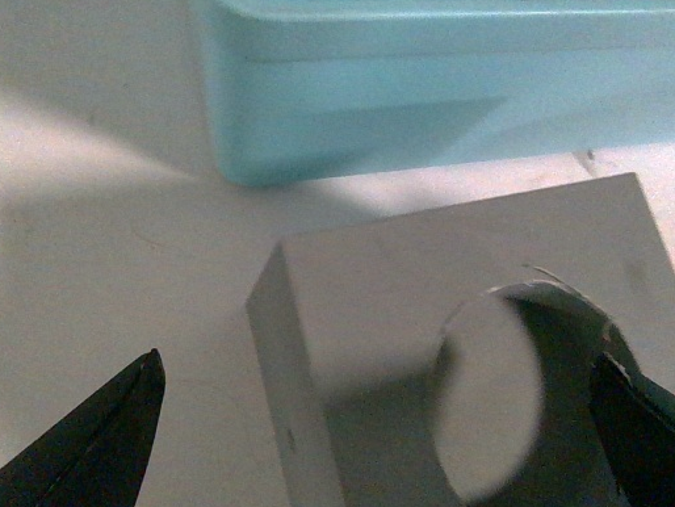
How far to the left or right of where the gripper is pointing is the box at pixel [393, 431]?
right 0.004 m
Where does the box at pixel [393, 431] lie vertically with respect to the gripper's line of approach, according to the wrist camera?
down 0.006 m
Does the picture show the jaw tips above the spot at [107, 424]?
yes
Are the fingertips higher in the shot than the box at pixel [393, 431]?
yes
